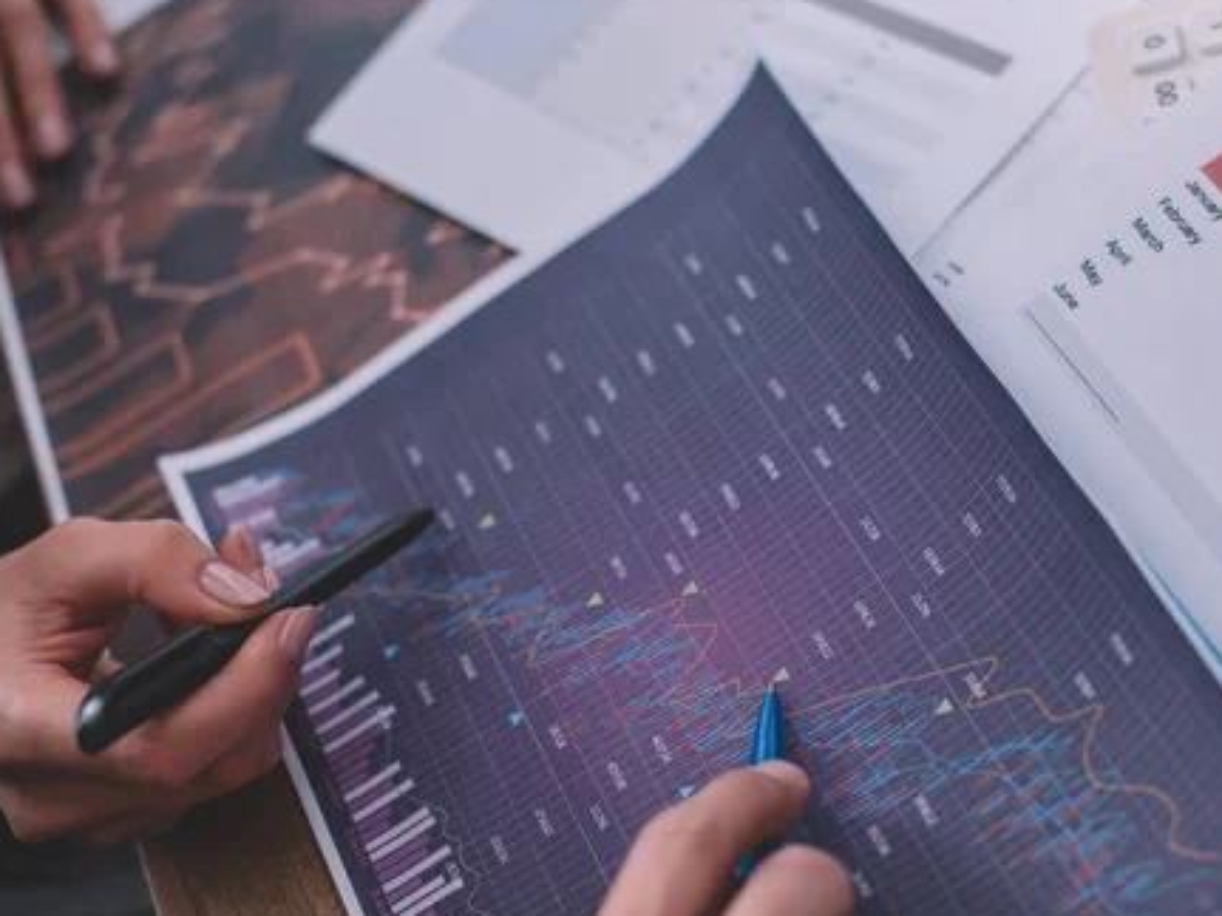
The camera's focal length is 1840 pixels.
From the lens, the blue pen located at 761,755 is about 20.8 in away.
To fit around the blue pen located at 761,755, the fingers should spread 0.3 in.
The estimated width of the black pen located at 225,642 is 0.4 in.
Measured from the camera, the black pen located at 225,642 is 21.7 in away.
